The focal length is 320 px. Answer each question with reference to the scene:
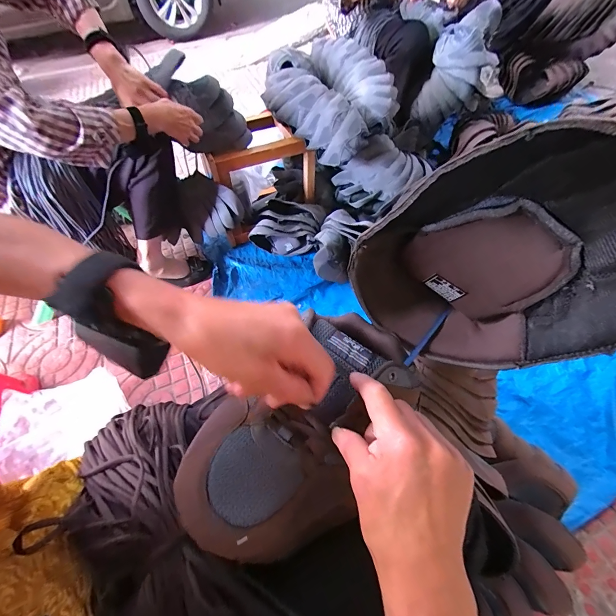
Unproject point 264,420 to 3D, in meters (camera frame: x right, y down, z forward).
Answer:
(-0.035, 0.090, 0.256)

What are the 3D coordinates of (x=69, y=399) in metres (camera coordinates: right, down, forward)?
(-0.568, 0.219, 0.762)

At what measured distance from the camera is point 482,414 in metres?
0.448

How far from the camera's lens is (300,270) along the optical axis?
103.8 centimetres

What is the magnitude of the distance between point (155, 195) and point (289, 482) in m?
0.817

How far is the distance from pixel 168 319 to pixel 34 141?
591 millimetres

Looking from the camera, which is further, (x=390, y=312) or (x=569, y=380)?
(x=569, y=380)

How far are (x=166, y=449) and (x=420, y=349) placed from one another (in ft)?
0.962

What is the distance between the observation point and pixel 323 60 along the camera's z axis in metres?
0.959

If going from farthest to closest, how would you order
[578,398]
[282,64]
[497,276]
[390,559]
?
[282,64]
[578,398]
[497,276]
[390,559]

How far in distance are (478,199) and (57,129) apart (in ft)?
2.243

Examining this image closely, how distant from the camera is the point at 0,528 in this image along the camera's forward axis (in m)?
0.289

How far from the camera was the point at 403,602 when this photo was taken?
167 mm

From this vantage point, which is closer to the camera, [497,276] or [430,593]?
[430,593]

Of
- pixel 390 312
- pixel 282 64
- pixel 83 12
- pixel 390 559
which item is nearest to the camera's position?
pixel 390 559

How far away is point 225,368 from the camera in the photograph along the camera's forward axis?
20.1 centimetres

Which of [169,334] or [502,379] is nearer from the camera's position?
[169,334]

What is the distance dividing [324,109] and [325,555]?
90.0 cm

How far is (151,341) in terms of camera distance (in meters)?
0.238

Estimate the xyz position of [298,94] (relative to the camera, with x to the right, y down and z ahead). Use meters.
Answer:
(-0.024, -0.552, 0.825)

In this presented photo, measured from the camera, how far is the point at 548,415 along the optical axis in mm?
744

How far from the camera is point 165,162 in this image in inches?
33.03

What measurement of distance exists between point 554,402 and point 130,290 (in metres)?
0.926
